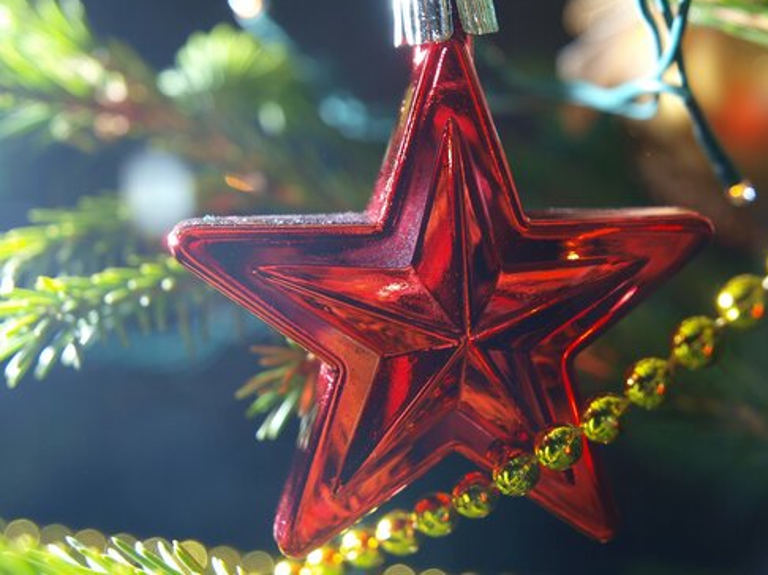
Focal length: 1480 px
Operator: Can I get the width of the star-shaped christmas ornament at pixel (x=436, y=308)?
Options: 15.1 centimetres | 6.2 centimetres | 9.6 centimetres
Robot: 6.2 centimetres
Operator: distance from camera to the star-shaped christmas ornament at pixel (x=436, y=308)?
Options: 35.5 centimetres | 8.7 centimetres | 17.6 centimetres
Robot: 17.6 centimetres
